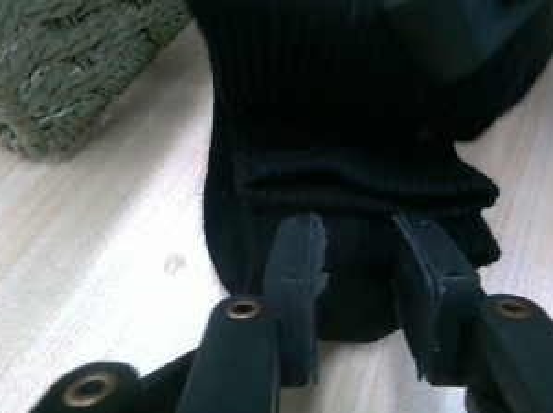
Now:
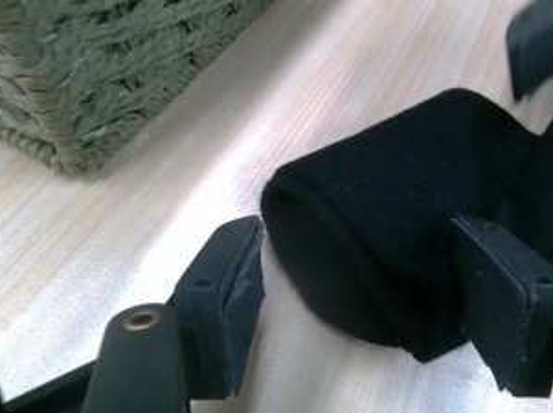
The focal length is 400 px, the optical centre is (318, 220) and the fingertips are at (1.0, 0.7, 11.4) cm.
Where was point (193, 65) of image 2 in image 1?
[151, 43]
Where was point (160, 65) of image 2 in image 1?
[112, 42]
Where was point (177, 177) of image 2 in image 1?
[141, 152]
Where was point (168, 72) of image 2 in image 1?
[122, 49]
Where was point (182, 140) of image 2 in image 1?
[145, 116]
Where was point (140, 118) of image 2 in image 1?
[99, 97]
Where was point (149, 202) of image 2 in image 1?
[114, 178]
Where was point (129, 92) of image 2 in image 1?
[82, 71]
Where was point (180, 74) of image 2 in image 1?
[138, 52]
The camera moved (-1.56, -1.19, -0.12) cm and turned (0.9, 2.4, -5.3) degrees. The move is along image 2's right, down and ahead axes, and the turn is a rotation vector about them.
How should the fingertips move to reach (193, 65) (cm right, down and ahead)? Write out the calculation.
In image 1: (151, 43)
Lens distortion: small
Without the rotation = (151, 43) rotated by (-0.9, -2.4, 5.3) degrees = (149, 32)
Shift in x = 149 - 193 = -44 px
Pixels from centre = 149 - 318 = -169 px
Depth = (focal length * move right - pixels from centre * move ahead) / shift = (400 * (-1.56) - (-169) * (-0.12)) / (-44) = (-624 - 20.28) / (-44) = -644.28 / (-44) = 14.6 cm
Right of the camera = (x - centre x) * depth / focal length = (193 - 318) * 14.6 / 400 = -4.6 cm
Down from the camera = (y - centre y) * depth / focal length = (65 - 220) * 14.6 / 400 = -5.7 cm
From the fingertips = (right, down, depth) - fingertips = (-4.6, -5.7, 14.6) - (1.0, 0.7, 11.4) = (-5.6, -6.4, 3.2) cm
Between the fingers? no
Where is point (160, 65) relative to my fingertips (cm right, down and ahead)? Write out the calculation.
In image 1: (112, 42)
Lens distortion: small
Without the rotation = (112, 42) rotated by (-0.9, -2.4, 5.3) degrees = (109, 26)
Shift in x = 109 - 160 = -51 px
Pixels from centre = 109 - 318 = -209 px
Depth = (focal length * move right - pixels from centre * move ahead) / shift = (400 * (-1.56) - (-209) * (-0.12)) / (-51) = (-624 - 25.08) / (-51) = -649.08 / (-51) = 12.7 cm
Right of the camera = (x - centre x) * depth / focal length = (160 - 318) * 12.7 / 400 = -5.0 cm
Down from the camera = (y - centre y) * depth / focal length = (65 - 220) * 12.7 / 400 = -4.9 cm
From the fingertips = (right, down, depth) - fingertips = (-5.0, -4.9, 12.7) - (1.0, 0.7, 11.4) = (-6.0, -5.6, 1.3) cm
Between the fingers? no
